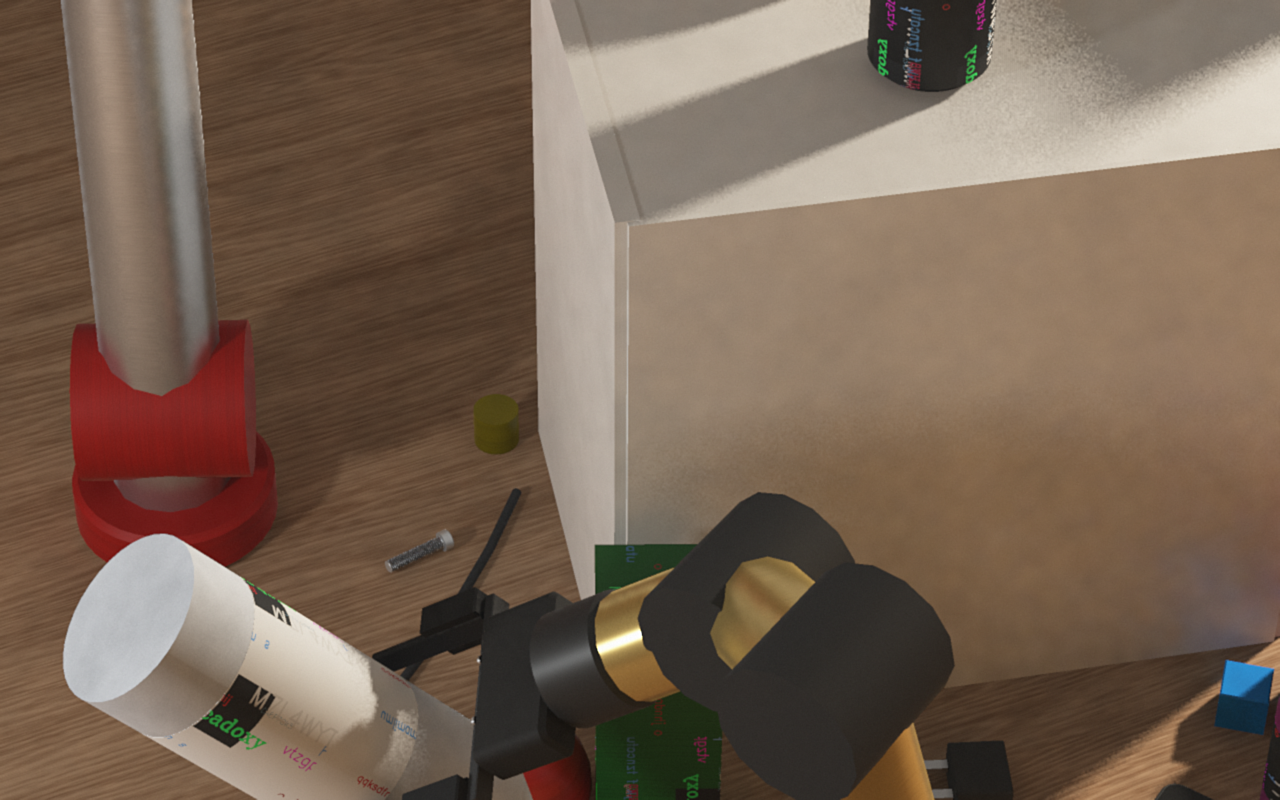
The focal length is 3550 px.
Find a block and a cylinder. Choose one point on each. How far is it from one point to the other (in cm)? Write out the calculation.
Block: pixel (1244, 697), depth ~ 204.8 cm
Cylinder: pixel (496, 424), depth ~ 221.6 cm
Offset in the image plane ~ 46.5 cm
Depth offset = 221.6 - 204.8 = 16.8 cm
Total distance = sqrt(offset in the image plane**2 + depth offset**2) = sqrt(46.5**2 + 16.8**2) = 49.4 cm
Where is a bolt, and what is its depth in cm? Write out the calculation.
Location: (421, 551)
Edge pixels: (387, 569), (451, 536)
Apparent size = sqrt((451 - 387)**2 + (569 - 536)**2) = 72 px
Real size ~ 4.4 cm
Distance from the camera = focal length * real size / apparent size = 3550 * 4.4 / 72 = 216.9 cm
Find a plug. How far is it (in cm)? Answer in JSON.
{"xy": [974, 771], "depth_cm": 201.3}
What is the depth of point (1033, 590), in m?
2.047
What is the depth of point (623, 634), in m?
1.643
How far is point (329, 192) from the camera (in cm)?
242.1
